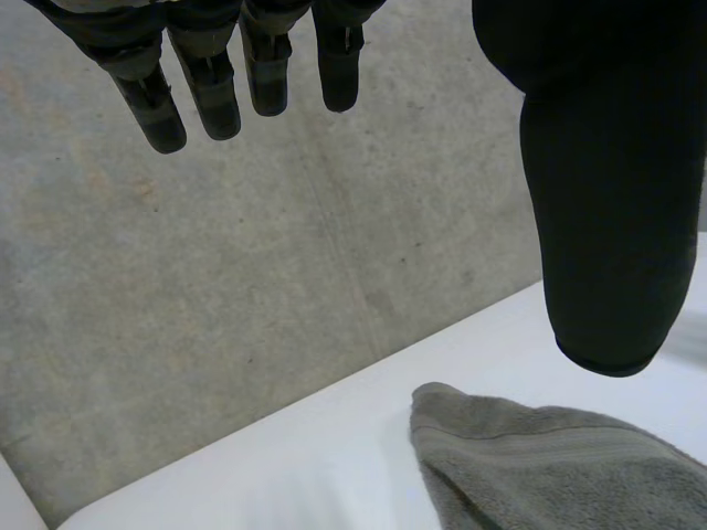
So how far away from us is the spot at column 280, row 441 in this picture (cm)? -> 65.6 centimetres.
So how far away from us is the spot at column 225, row 298 in this picture (cm)? -> 68.5 centimetres.
Estimate the distance from the camera to the spot at column 18, row 281. Answer in cm. -> 59.2 centimetres.
Can you tell how far the spot at column 107, row 277 is from the camera (cm)? -> 62.8 centimetres.
